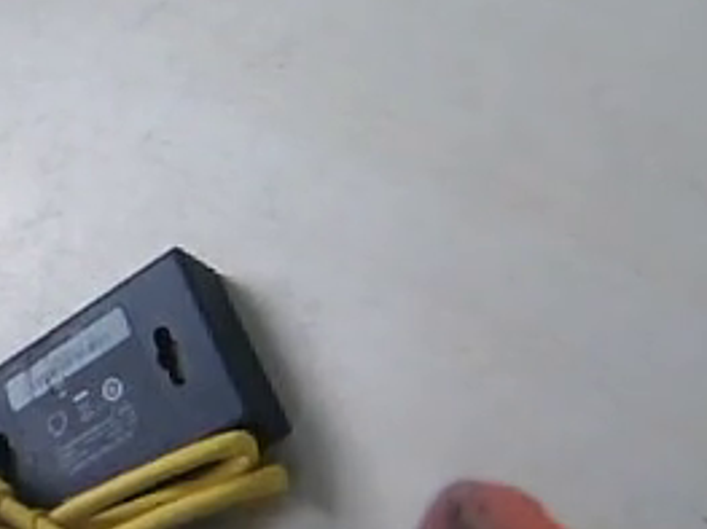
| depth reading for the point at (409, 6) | 0.362 m. |
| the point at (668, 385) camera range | 0.307 m. |
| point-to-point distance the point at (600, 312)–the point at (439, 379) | 0.041 m. |
